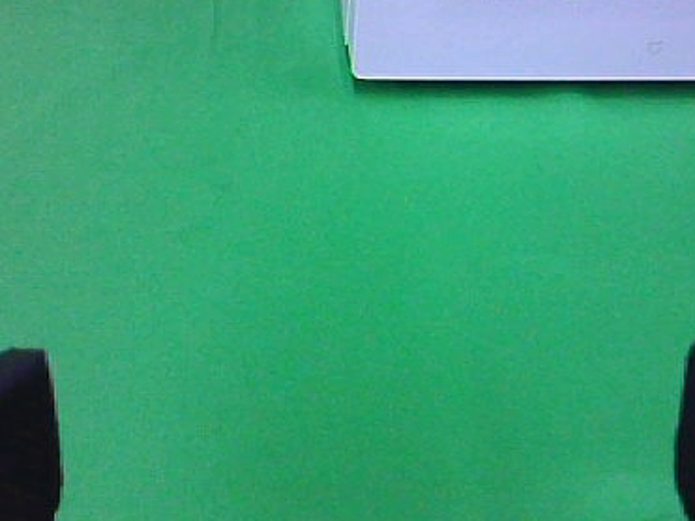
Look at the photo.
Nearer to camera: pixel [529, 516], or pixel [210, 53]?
pixel [529, 516]
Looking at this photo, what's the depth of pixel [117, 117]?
0.501 meters
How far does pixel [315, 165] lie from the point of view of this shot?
0.481 meters
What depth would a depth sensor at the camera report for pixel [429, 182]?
0.475 meters
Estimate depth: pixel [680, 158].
0.488 meters
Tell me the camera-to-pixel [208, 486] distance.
0.378 meters
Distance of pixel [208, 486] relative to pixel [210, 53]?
0.262 meters
